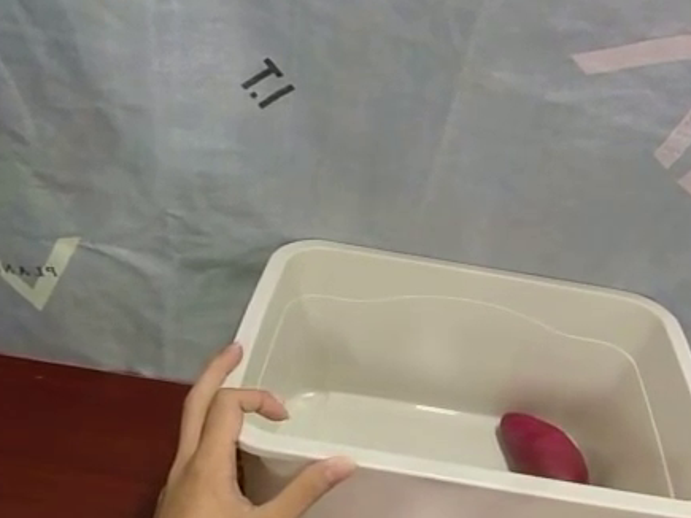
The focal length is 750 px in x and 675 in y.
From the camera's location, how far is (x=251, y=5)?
18.53 inches

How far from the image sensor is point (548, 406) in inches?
26.40

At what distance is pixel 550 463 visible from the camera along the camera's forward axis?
0.608 metres

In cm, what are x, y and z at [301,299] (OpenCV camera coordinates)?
(-3.5, 3.7, 62.1)

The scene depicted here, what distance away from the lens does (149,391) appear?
68.7 cm

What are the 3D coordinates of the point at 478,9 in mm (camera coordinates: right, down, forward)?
(76, -157, 425)

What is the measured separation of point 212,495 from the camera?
1.312 feet

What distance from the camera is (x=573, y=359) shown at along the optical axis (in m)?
0.624

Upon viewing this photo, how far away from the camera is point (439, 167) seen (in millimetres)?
526

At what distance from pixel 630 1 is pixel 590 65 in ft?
0.152

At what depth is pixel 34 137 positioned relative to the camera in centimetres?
51.9

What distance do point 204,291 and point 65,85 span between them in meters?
0.216

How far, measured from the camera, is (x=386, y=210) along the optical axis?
0.568 m

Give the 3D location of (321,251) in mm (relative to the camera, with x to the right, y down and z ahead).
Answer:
(-18, -6, 585)
